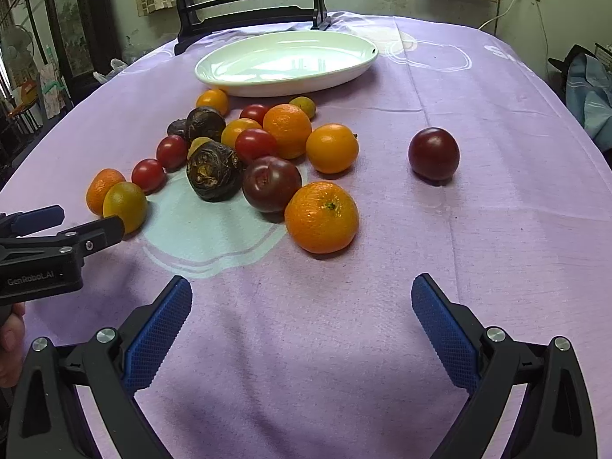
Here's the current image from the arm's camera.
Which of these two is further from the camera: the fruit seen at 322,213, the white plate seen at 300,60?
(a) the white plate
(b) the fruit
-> a
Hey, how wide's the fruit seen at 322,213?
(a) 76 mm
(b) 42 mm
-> b
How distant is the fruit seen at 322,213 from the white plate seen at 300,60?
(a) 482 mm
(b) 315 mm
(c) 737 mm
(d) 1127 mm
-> b
